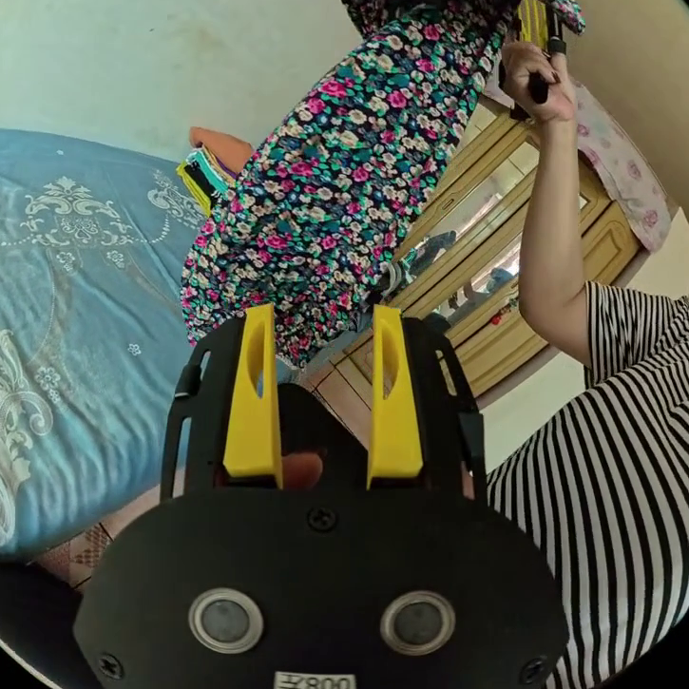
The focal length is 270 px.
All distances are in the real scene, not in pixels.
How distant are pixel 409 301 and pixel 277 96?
1.32 meters

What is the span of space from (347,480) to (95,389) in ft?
1.41

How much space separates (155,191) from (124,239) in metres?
0.30

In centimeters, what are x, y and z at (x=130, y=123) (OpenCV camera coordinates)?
(-73.6, -75.6, 52.7)

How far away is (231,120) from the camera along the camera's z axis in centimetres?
82.2

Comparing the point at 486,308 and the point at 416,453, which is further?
the point at 486,308

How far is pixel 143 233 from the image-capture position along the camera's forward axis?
0.52 meters

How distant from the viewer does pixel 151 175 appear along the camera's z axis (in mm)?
643

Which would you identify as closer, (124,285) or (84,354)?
(84,354)

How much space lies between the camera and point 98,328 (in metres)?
0.33

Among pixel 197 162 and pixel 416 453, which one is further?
pixel 197 162

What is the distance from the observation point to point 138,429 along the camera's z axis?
0.32 metres

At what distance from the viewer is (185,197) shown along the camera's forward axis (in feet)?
2.44

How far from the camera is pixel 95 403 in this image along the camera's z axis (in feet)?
0.91

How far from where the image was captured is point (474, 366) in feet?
5.07

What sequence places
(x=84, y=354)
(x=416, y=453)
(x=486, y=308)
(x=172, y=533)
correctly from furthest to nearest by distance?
1. (x=486, y=308)
2. (x=84, y=354)
3. (x=416, y=453)
4. (x=172, y=533)

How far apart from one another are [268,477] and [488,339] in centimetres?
164.0

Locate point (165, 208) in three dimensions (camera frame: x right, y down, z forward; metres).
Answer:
(-0.538, -0.403, 0.630)

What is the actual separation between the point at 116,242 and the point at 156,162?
1.817 ft

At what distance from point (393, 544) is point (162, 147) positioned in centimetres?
126.7

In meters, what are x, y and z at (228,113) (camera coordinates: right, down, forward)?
(-0.469, -0.953, 0.783)

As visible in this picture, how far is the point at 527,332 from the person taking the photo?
1331 mm

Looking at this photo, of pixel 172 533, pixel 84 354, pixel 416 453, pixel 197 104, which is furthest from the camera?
pixel 197 104
